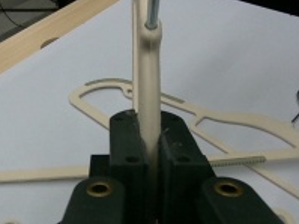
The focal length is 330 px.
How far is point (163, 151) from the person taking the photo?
8.7 centimetres

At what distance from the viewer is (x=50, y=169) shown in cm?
30.8

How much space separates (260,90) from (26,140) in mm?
269

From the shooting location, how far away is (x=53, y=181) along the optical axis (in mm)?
302

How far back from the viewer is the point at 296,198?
0.969ft

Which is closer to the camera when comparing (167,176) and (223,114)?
(167,176)

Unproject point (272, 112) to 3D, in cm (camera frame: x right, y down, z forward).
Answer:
(13.2, 0.0, 36.7)

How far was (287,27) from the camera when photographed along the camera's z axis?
481mm

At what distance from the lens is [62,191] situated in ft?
0.965

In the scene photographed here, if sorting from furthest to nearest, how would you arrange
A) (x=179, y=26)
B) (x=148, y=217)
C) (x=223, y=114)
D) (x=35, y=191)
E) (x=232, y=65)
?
(x=179, y=26), (x=232, y=65), (x=223, y=114), (x=35, y=191), (x=148, y=217)

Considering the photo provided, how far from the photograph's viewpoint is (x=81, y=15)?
0.551 meters

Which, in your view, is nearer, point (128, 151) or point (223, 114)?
point (128, 151)

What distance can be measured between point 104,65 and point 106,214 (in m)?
0.374

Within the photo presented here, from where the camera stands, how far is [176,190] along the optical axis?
0.255 ft

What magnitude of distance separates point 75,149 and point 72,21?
0.288 meters

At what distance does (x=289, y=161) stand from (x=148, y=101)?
0.270 meters

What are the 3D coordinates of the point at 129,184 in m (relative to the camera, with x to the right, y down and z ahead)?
(-0.005, 0.017, 0.078)
